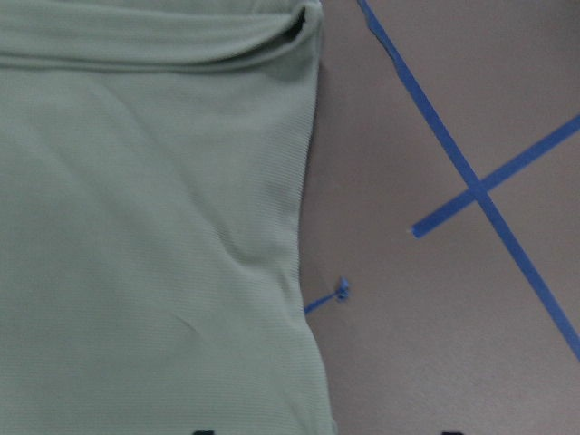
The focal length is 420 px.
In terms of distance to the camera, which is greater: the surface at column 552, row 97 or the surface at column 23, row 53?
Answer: the surface at column 552, row 97
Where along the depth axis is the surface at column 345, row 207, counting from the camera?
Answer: ~29.1 cm
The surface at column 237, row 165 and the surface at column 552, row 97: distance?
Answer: ~24.3 cm
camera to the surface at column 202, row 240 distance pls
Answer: ~27.5 cm
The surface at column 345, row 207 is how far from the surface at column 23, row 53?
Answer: ~23.8 cm
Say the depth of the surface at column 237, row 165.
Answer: ~28.5 cm
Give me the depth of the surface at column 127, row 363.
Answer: ~25.9 cm
